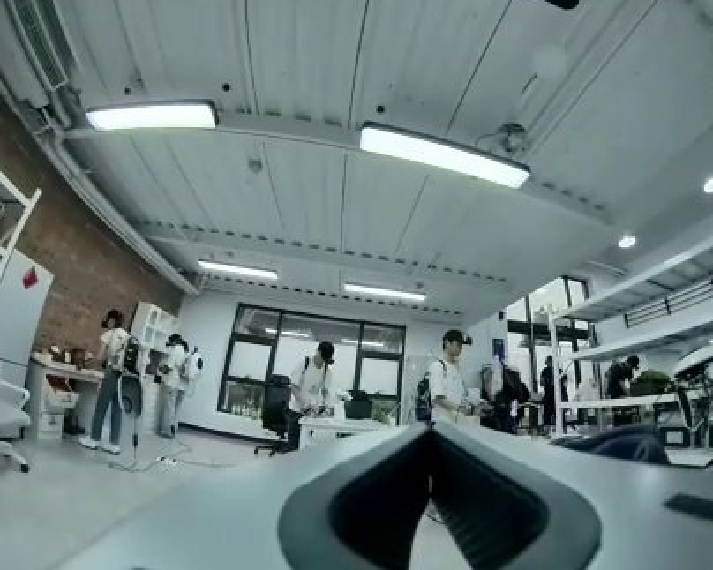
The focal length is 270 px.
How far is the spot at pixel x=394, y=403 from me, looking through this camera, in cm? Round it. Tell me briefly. About 454 cm from the camera.
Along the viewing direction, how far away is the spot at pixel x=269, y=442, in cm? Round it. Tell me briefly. Close to 439 cm.
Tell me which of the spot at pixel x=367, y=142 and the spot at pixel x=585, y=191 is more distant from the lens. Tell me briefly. That would be the spot at pixel x=585, y=191.
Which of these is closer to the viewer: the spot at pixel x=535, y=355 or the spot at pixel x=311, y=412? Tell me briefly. Should be the spot at pixel x=311, y=412.
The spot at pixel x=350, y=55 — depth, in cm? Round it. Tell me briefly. Approximately 141 cm.
